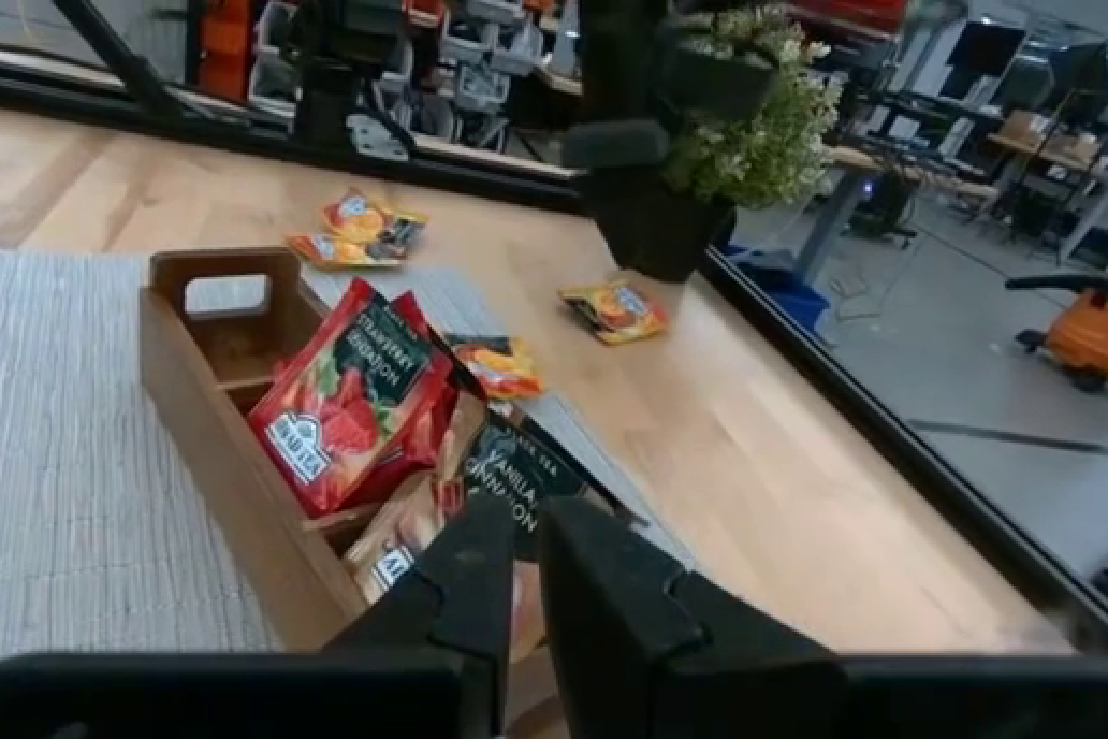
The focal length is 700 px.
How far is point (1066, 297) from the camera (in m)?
3.823
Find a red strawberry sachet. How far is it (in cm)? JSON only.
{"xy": [336, 415], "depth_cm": 24.2}
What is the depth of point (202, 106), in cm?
65.0
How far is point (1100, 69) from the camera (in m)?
3.842
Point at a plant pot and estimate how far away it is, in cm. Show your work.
Pixel: (660, 226)
Endpoints: (627, 267), (664, 182)
Apparent span = sqrt((664 - 627)^2 + (267 - 182)^2) = 93 px
True span ≈ 8.1 cm
Depth = focal length * true span / apparent span = 700 * 8.1 / 93 = 61.0 cm
